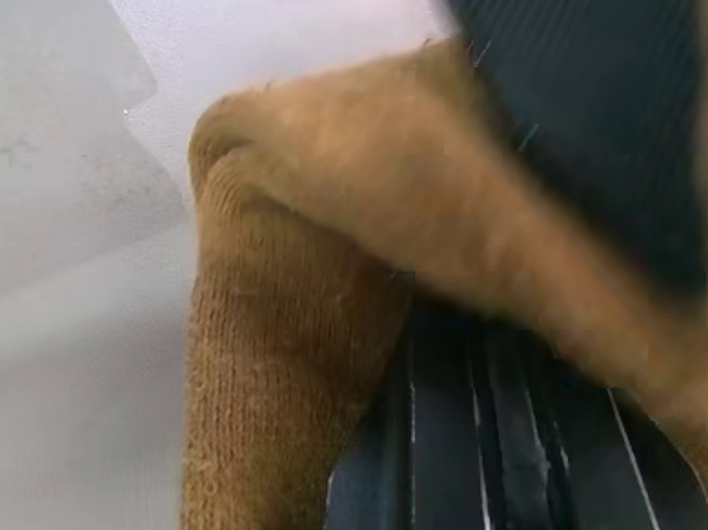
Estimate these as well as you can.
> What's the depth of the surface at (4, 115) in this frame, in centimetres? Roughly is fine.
12 cm
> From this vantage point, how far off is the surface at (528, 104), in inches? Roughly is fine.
3 in
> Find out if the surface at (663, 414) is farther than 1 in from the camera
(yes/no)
yes
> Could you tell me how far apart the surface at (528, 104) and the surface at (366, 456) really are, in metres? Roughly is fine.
0.04 m
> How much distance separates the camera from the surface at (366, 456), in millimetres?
65 mm
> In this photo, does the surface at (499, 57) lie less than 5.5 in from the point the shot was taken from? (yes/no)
yes
